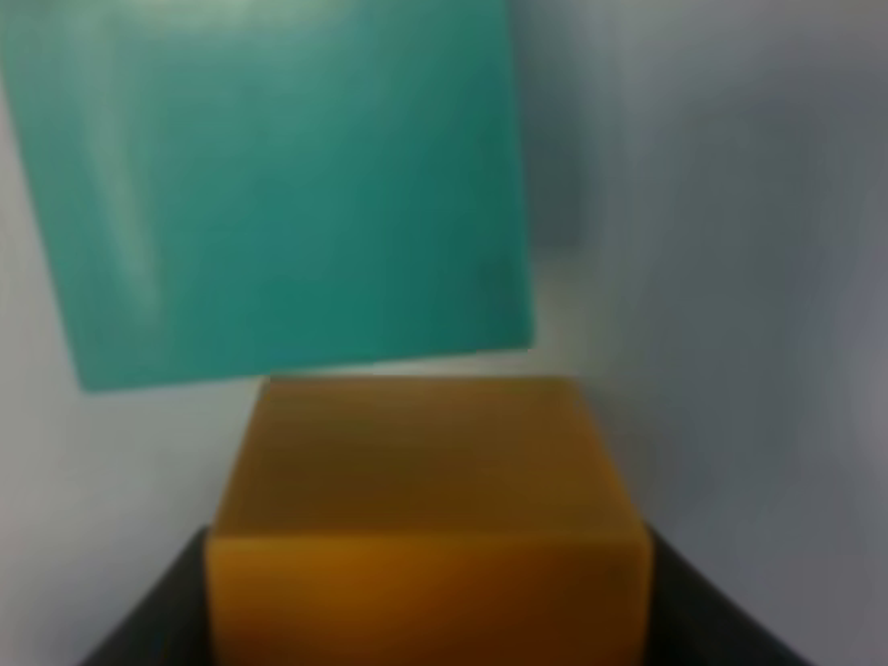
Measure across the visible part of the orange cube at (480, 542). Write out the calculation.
True span ~ 4.5 cm
Opposite edges: (208, 542), (650, 542)
Span in pixels = 650 - 208 = 442 px
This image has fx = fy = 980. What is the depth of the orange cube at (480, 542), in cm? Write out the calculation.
Distance from the camera = focal length * true span / span in pixels = 980 * 4.5 / 442 = 10.0 cm
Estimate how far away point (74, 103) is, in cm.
8.7
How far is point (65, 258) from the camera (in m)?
0.091
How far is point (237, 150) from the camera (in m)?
0.088
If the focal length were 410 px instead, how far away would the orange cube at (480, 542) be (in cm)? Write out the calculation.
Distance from the camera = focal length * true span / span in pixels = 410 * 4.5 / 442 = 4.2 cm
